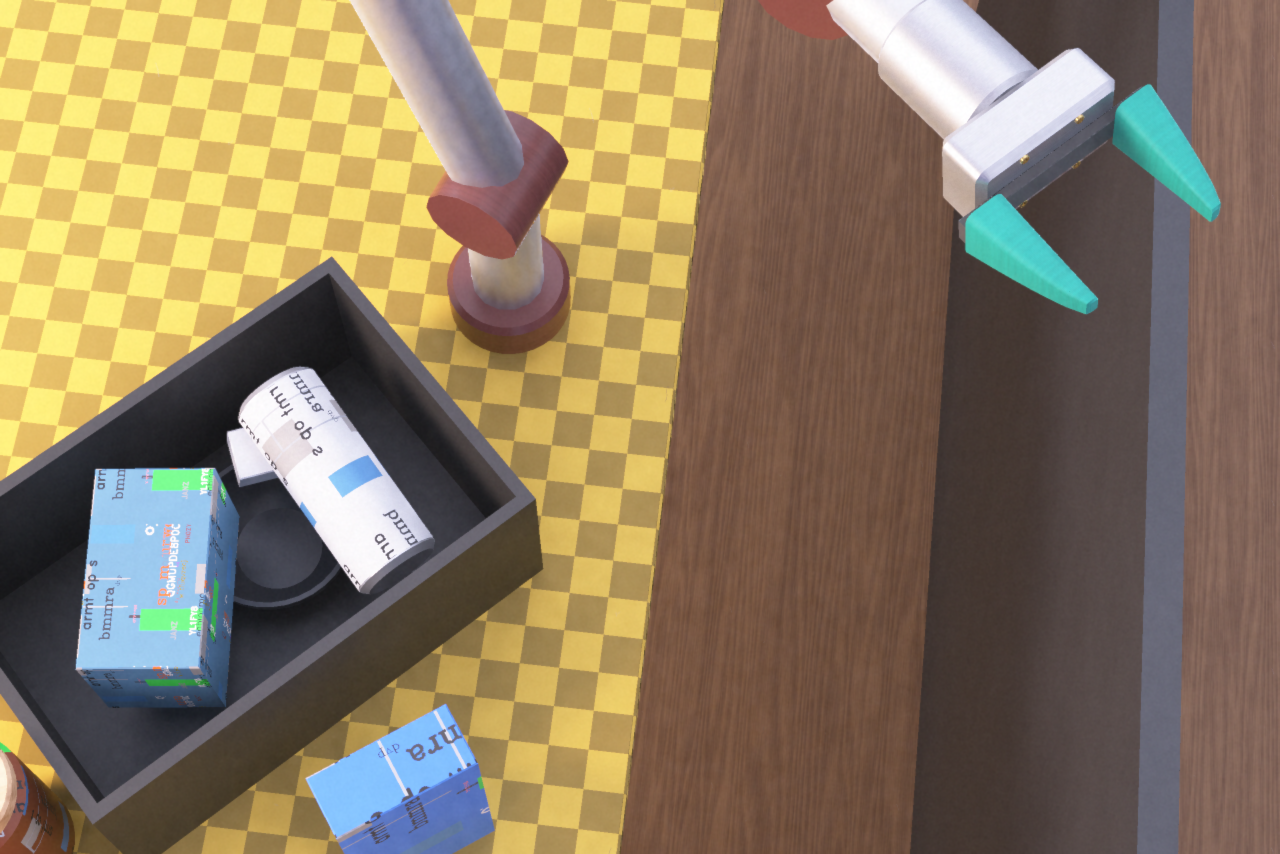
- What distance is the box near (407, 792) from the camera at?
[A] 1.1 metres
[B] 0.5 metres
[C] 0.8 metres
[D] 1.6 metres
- [A] 1.1 metres
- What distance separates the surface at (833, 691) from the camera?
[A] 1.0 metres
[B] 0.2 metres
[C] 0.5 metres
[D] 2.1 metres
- [D] 2.1 metres
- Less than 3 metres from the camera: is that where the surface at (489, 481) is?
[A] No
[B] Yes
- [B] Yes
